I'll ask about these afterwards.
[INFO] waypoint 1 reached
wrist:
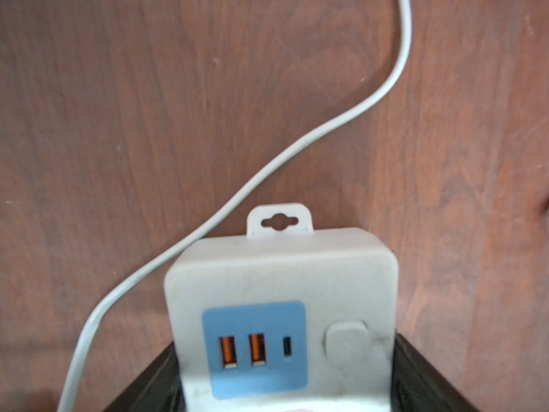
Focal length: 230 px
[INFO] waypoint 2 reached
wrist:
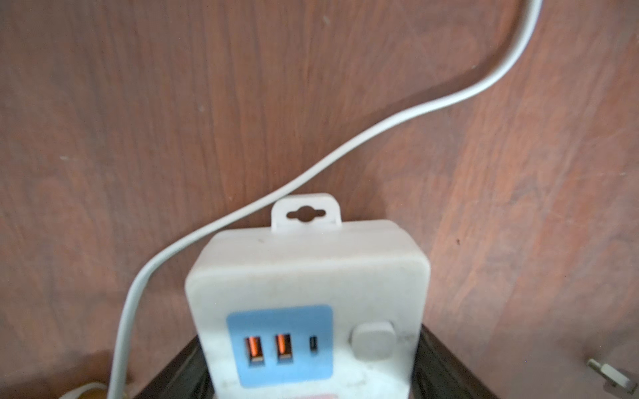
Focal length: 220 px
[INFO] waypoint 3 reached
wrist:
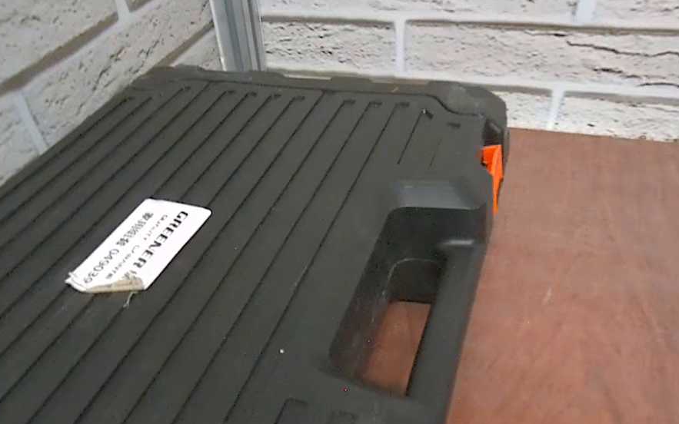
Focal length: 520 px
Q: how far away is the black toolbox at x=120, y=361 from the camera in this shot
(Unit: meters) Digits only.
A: 0.188
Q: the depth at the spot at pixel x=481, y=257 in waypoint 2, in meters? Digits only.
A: 0.107
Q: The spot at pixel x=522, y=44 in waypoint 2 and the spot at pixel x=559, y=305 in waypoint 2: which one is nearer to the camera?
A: spot at pixel x=522, y=44 in waypoint 2
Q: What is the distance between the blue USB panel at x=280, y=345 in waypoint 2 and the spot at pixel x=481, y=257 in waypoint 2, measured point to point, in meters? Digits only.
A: 0.098
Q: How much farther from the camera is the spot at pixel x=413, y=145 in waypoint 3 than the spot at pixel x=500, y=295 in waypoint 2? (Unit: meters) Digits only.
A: 0.175
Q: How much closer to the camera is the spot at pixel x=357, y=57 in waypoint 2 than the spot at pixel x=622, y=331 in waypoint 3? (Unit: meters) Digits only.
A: 0.204
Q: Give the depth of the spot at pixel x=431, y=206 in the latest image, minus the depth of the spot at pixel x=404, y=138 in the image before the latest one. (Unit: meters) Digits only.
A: 0.177
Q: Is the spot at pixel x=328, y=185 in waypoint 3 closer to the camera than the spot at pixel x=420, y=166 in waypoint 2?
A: no
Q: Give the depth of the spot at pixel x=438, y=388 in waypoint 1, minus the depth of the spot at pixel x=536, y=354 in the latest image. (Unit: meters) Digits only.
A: -0.202
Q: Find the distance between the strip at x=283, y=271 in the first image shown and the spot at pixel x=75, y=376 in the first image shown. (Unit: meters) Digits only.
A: 0.113
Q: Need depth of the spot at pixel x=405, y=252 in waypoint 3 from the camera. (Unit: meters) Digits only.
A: 0.271
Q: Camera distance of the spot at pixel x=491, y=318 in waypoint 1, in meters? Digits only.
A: 0.106
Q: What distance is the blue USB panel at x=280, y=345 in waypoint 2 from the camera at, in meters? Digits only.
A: 0.076
